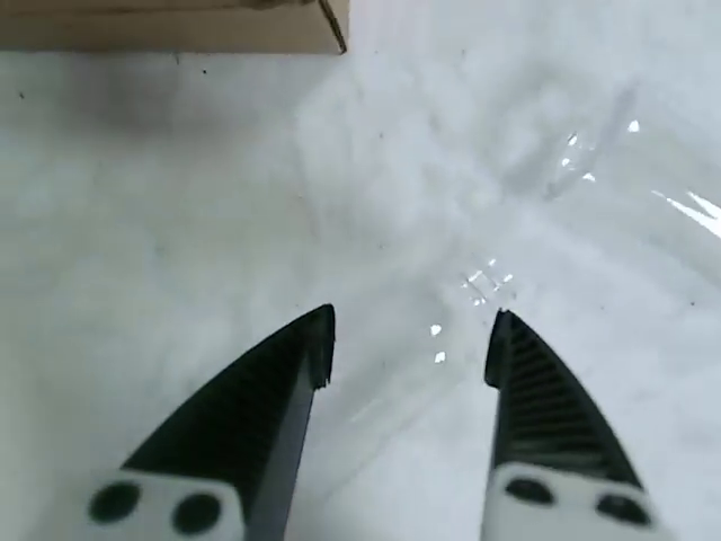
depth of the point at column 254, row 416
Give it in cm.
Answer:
9.6 cm
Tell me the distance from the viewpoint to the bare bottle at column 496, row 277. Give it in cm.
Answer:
17.8 cm
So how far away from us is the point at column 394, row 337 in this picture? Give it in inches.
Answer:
7.2 in
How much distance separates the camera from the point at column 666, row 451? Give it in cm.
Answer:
18.2 cm
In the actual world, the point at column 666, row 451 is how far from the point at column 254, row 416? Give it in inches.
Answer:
6.2 in
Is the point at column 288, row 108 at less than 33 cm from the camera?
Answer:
Yes
